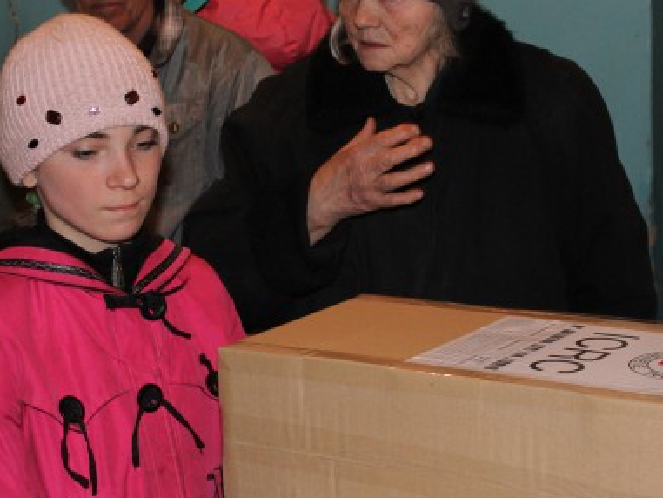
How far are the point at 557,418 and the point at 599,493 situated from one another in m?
0.07

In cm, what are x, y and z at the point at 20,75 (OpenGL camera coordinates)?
(-36, 20, -152)

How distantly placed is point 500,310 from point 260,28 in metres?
1.81

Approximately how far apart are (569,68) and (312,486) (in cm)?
91

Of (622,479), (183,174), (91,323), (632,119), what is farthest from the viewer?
(632,119)

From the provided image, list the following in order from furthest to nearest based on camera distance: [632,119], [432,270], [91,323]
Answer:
[632,119] → [432,270] → [91,323]

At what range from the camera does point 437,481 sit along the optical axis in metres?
1.20

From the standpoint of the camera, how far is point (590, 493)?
1.12 m

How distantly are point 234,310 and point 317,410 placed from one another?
367 mm

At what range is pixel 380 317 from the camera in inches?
55.3

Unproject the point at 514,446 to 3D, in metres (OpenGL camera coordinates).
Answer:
(0.16, -0.18, -1.15)

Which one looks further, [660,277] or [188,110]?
[660,277]

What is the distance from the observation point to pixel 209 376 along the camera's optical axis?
1.53 m

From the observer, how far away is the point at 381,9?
5.83 feet

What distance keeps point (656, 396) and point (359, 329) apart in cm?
36

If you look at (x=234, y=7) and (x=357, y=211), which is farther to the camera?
(x=234, y=7)

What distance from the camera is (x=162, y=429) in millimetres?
1479

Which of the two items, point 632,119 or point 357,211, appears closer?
point 357,211

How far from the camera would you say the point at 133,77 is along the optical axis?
1.52m

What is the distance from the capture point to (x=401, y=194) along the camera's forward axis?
165 cm

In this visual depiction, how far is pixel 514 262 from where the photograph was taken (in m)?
1.84

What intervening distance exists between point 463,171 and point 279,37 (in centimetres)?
136

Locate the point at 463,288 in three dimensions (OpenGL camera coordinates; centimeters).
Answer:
(19, -6, -182)
